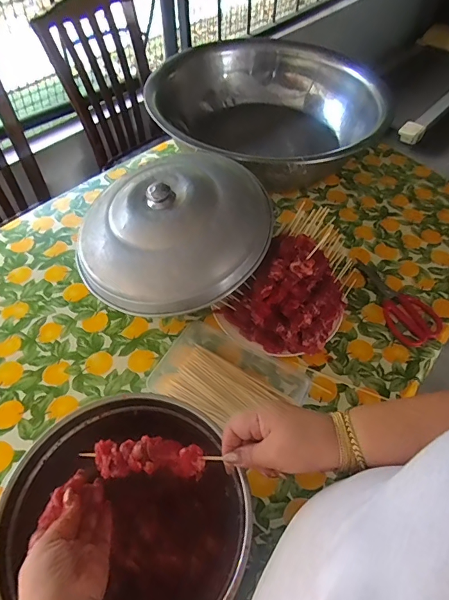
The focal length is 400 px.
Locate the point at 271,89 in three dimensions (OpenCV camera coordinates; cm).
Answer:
(13.9, -62.1, 118.4)

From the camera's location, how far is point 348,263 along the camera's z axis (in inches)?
32.89

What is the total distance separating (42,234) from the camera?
0.91 m

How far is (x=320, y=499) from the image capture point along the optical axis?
0.37m

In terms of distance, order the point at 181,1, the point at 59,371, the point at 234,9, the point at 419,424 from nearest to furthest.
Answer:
the point at 419,424 → the point at 59,371 → the point at 181,1 → the point at 234,9

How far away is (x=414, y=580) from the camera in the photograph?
0.19m

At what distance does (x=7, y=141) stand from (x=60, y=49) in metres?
0.34

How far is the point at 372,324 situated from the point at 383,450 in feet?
1.49

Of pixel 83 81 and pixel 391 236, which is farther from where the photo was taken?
pixel 83 81

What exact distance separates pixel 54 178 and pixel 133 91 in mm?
466

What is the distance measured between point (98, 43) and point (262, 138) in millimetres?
731

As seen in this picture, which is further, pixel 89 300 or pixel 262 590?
pixel 89 300

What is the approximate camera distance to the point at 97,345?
0.74 meters

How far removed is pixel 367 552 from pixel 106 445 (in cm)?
29.0

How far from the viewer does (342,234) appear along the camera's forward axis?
93.6 cm

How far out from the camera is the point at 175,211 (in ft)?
2.23

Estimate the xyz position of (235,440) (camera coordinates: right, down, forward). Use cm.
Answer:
(1.1, 14.9, 42.5)

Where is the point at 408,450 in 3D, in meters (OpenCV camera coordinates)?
(0.163, 0.133, 0.355)

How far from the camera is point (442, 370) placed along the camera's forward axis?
1.55 metres

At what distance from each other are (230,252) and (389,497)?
0.48 m

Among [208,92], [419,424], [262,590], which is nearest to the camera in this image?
[262,590]

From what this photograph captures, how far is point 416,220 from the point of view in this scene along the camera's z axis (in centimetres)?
98.0

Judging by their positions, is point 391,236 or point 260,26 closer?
point 391,236
